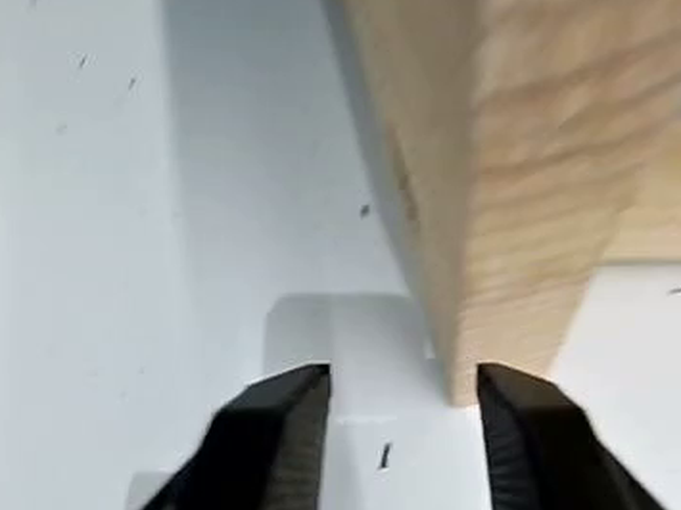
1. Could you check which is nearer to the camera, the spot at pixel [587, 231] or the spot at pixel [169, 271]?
the spot at pixel [587, 231]
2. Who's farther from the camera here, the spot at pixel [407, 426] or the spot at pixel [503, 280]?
the spot at pixel [407, 426]
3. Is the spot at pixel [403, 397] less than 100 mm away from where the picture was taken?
nope
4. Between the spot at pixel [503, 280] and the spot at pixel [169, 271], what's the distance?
110 mm
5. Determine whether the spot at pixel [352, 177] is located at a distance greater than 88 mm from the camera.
yep
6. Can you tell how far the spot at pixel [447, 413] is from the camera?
143 mm
